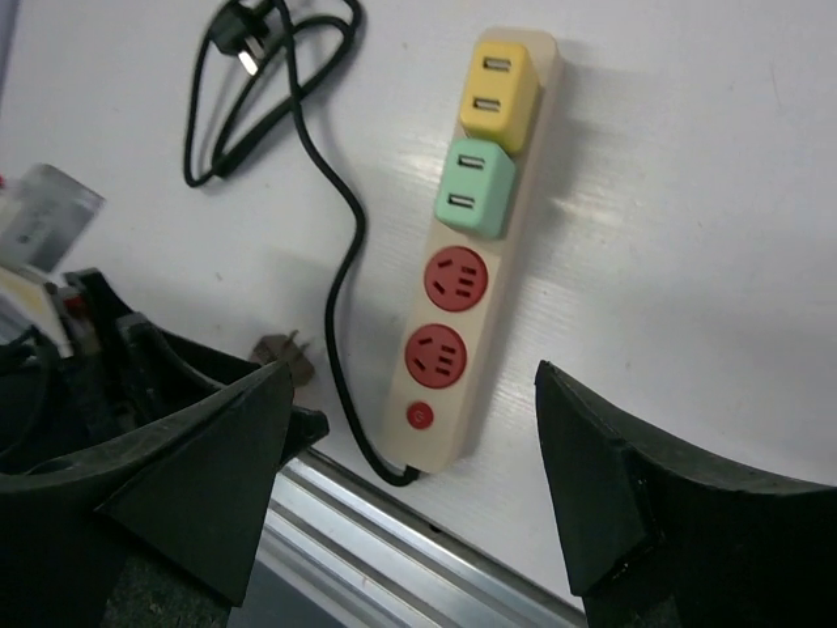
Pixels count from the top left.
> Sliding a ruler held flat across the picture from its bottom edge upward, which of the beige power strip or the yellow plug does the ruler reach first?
The beige power strip.
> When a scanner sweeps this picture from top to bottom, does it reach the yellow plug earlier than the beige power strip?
Yes.
